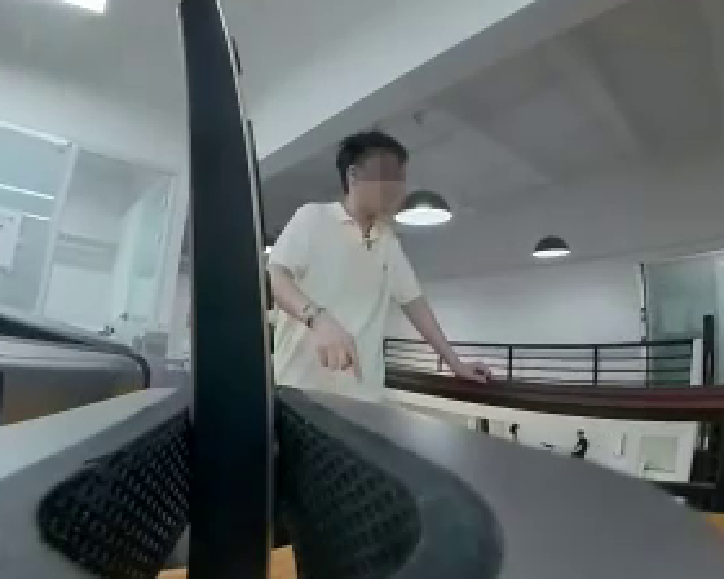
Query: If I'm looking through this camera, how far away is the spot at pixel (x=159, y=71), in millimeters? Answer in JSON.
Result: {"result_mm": 3012}
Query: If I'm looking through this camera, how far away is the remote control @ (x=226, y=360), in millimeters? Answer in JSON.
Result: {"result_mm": 93}
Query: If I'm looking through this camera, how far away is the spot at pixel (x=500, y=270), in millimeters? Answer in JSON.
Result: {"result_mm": 6924}
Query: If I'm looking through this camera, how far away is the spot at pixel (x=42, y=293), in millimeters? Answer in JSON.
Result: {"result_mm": 2380}
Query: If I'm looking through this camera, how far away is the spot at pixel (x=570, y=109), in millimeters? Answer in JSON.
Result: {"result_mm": 4081}
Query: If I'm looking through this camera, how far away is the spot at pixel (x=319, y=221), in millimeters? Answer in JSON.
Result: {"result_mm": 1246}
